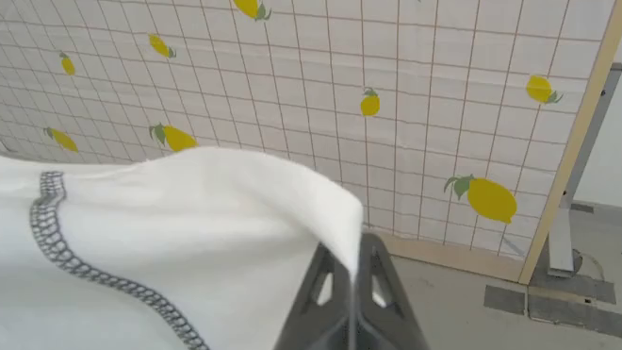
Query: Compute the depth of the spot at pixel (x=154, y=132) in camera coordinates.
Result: 37.2 in
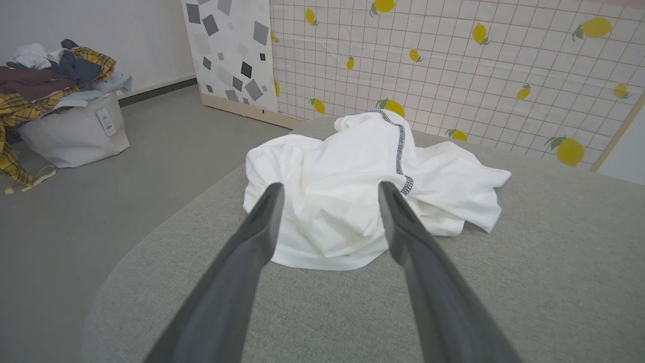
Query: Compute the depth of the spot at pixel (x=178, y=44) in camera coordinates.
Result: 64.5 in
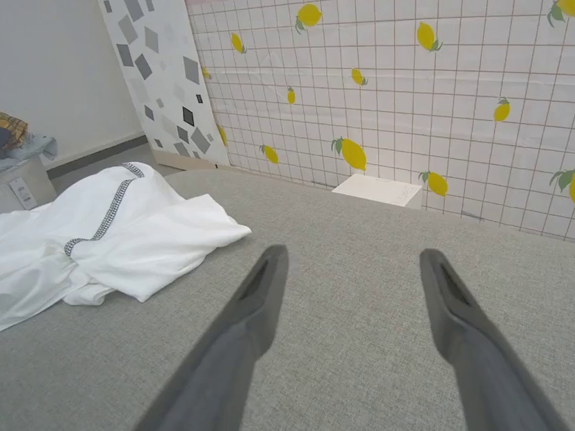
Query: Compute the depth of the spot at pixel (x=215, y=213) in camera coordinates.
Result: 14.6 in
